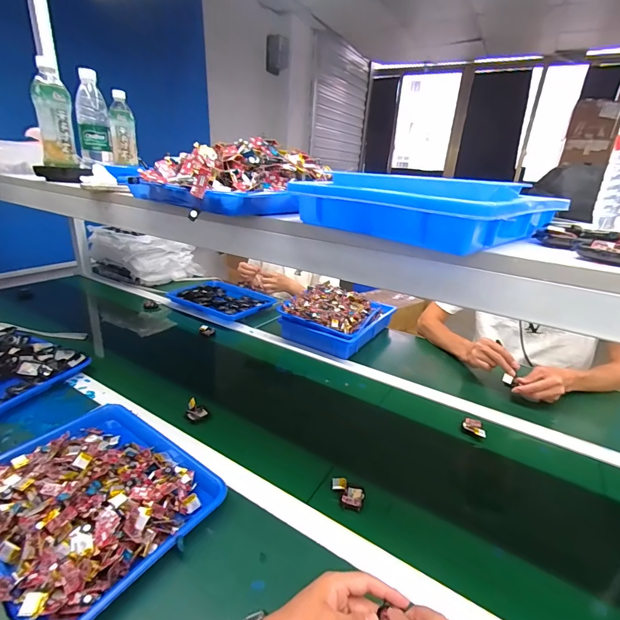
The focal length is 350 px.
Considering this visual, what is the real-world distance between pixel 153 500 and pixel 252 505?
0.449 ft

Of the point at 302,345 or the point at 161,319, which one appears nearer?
the point at 302,345

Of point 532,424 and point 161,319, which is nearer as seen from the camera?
point 532,424

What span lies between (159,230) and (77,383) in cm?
44.5

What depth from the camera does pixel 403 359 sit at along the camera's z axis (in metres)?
1.042

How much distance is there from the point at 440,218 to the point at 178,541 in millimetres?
484

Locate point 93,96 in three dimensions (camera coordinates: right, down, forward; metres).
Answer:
(-0.457, -0.451, 0.747)

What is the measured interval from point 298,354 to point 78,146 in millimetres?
714

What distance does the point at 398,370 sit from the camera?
3.329 feet

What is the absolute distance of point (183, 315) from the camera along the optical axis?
118.4cm

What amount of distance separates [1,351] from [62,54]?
1038 mm

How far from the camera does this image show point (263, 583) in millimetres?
434

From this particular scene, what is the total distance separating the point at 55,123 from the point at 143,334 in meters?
0.858

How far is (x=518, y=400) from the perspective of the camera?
84.9cm

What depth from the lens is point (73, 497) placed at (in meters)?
0.459

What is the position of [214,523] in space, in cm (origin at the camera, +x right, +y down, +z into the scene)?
(-13.0, 29.1, 48.4)

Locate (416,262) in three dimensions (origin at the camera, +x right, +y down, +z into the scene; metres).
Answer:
(0.104, -0.047, 0.347)

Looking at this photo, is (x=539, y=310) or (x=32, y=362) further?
(x=32, y=362)

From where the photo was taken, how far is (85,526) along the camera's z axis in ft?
1.442

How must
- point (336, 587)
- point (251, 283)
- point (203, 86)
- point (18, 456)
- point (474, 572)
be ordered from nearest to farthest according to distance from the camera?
point (336, 587)
point (474, 572)
point (18, 456)
point (251, 283)
point (203, 86)

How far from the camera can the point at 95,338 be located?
60.91 inches

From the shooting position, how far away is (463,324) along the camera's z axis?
1088mm

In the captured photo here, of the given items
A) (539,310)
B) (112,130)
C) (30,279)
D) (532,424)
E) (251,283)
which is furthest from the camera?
(30,279)
